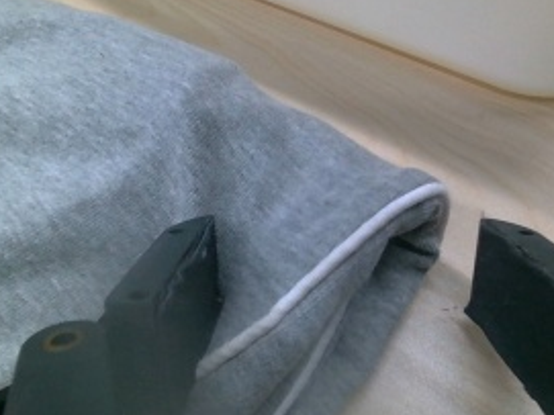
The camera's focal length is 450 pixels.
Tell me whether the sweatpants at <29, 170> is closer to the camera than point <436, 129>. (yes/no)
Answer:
Yes
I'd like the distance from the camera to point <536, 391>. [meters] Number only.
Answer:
0.070
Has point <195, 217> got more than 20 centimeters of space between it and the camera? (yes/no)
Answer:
No
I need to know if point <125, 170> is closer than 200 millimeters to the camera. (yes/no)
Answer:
Yes
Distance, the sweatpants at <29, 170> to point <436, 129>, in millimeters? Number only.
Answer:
115
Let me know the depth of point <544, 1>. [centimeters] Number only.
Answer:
16.3
